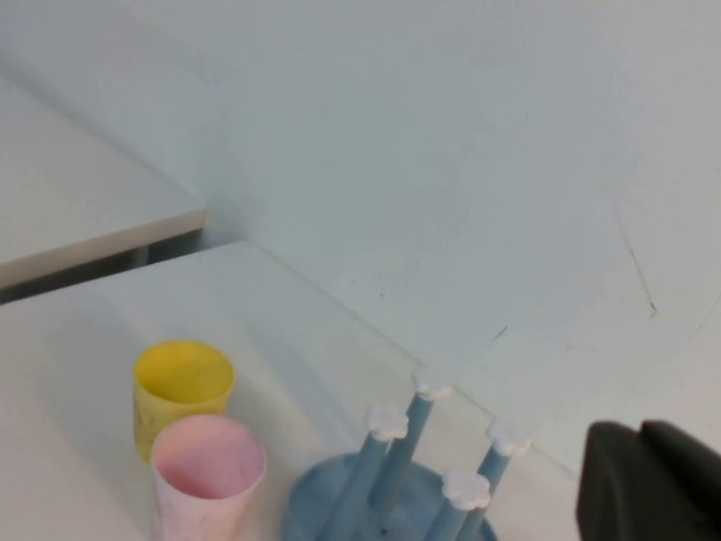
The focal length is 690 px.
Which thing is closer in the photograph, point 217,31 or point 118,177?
point 217,31

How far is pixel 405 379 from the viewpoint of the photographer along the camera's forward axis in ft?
2.353

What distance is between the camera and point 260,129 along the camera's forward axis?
2.644 ft

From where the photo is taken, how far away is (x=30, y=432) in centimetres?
54.7

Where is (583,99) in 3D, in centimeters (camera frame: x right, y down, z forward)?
(18.0, -13.8, 56.9)

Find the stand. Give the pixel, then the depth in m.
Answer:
(326, 505), 0.561 m

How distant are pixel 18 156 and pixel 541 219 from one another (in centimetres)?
69.9

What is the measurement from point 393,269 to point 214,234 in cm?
29.2

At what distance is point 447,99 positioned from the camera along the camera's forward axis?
0.645 metres

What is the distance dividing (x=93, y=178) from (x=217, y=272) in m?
0.269

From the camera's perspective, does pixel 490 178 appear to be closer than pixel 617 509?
No

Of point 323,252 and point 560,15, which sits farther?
point 323,252

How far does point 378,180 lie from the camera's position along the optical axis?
0.717 metres

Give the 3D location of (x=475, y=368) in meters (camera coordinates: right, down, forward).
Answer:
(0.117, 0.099, 0.702)

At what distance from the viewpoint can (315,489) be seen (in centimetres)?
57.2

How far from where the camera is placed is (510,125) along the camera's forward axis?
0.613 meters

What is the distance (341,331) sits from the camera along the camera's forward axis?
758 mm

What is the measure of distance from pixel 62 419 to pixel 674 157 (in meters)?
0.524
